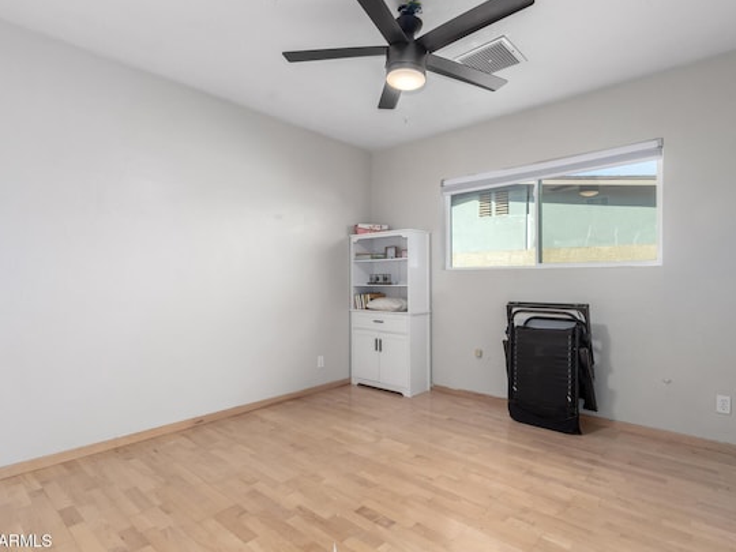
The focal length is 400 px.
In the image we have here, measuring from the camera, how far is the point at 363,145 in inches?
178

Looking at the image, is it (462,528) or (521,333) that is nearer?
(462,528)

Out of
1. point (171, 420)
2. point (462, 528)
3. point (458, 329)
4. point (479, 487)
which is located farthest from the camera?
point (458, 329)

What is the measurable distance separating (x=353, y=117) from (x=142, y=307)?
2395 mm

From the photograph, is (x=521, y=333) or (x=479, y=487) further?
(x=521, y=333)

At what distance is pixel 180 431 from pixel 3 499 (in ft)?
3.39

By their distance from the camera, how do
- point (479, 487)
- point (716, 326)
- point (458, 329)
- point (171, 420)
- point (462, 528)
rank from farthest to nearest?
point (458, 329) → point (171, 420) → point (716, 326) → point (479, 487) → point (462, 528)

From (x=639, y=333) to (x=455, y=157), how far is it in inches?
89.3

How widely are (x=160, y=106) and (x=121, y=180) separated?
653 millimetres

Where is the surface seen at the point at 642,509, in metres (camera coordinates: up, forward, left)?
(-1.15, 1.87, -1.36)

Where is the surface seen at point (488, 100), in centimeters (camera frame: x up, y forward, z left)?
(147, 325, -101)

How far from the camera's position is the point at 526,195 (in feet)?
11.6

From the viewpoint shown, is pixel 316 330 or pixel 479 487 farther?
pixel 316 330

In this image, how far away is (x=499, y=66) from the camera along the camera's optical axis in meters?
2.67

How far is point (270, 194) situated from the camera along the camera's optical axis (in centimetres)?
377

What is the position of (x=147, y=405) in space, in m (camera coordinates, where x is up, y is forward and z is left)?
(-0.94, 2.98, 1.59)

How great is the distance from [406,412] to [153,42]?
3.28 metres

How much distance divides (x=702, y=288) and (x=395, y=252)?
259 cm

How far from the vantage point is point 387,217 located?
456 cm

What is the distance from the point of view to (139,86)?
2.97 m

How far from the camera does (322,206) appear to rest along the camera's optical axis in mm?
4228

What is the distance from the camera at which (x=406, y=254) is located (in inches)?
158

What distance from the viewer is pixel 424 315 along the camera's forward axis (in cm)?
406
